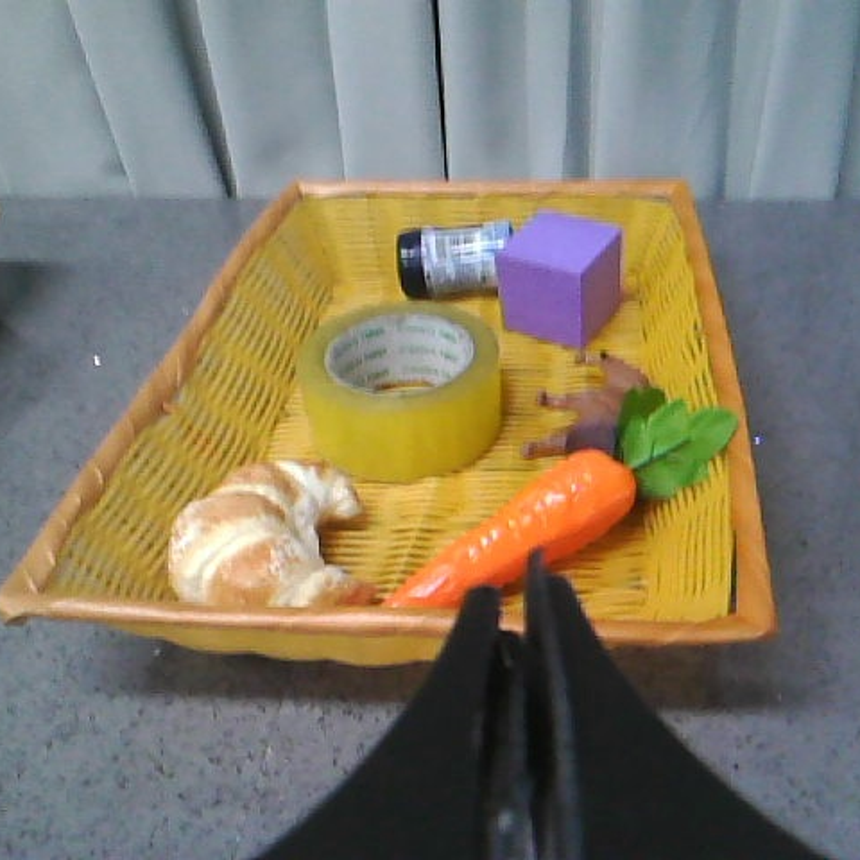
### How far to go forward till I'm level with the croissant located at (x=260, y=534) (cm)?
23.1 cm.

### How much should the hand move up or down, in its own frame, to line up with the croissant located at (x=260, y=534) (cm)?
Down by 10.9 cm.

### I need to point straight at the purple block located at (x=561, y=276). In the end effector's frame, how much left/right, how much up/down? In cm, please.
Right by 2.9 cm, down by 3.9 cm.

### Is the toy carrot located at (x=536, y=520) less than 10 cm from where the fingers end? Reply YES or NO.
NO.

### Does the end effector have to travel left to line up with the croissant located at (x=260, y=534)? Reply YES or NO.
YES.

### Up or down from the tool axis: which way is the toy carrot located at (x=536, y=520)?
Down.

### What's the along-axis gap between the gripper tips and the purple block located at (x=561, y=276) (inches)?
16.6 in.

